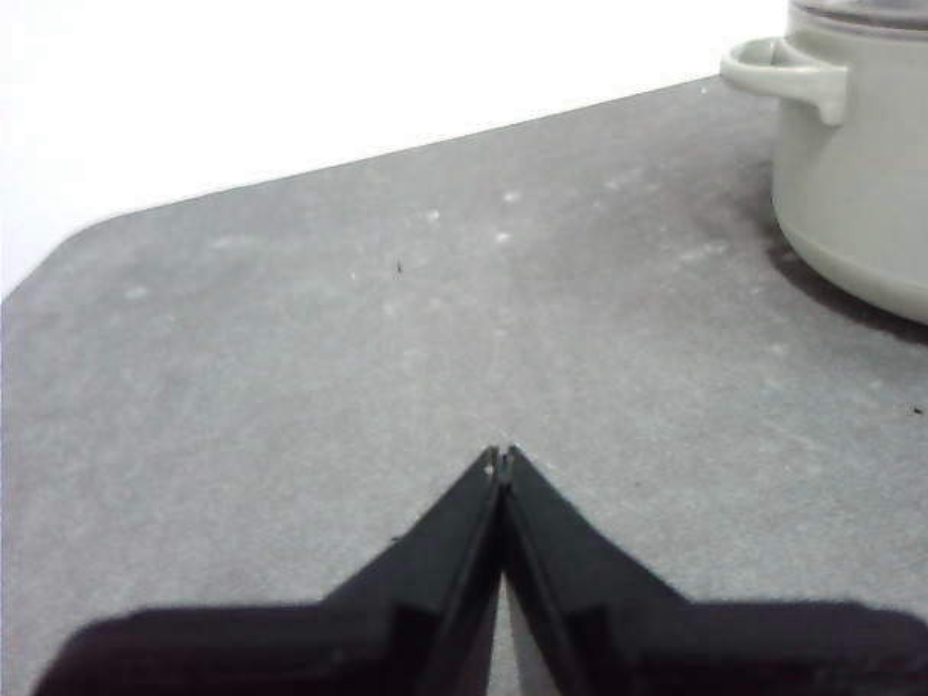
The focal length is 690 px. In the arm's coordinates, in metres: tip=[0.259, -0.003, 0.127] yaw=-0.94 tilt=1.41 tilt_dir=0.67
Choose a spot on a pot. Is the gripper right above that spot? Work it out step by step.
Pot: at (872, 72)
Spot straight below the gripper: below the picture
Gap right in the picture ≈ 0.154 m
Gap up in the picture ≈ 0.194 m
Picture right, in the arm's axes = (cos(yaw), sin(yaw)) = (cos(-0.94), sin(-0.94)) = (0.590, -0.808)
Picture up, in the arm's axes = (-sin(yaw), cos(yaw)) = (0.808, 0.590)
Move = gap right × picture right + gap up × picture up = 0.154 × (0.590, -0.808) + 0.194 × (0.808, 0.590) = (0.248, -0.010) m
Goal = tip + move = (0.259, -0.003) + (0.248, -0.010) = (0.507, -0.013) m
Length of the move = √(0.248² + (-0.010)²) = 0.248 m
Lined up (within 0.02 m)? 0.248 ≥ 0.02, so no
